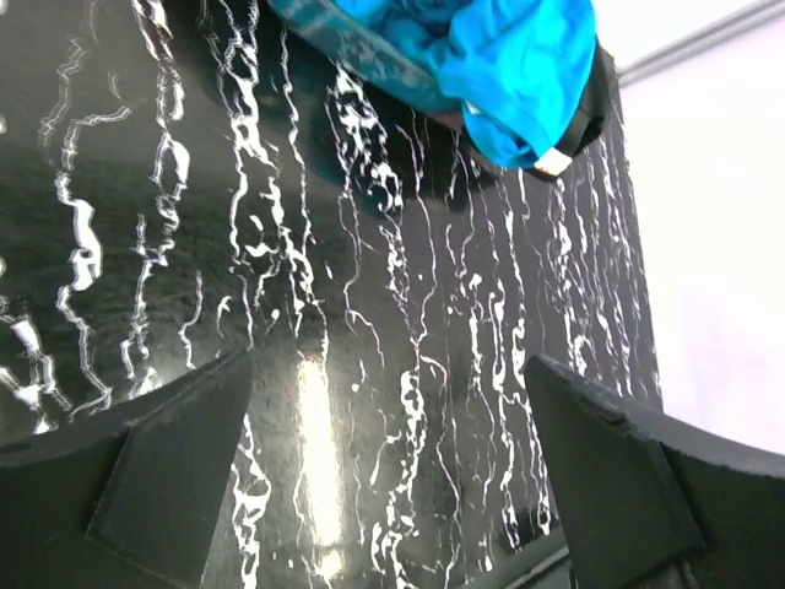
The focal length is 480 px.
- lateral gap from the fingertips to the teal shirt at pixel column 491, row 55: 7 cm right
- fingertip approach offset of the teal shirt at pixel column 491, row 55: 28 cm
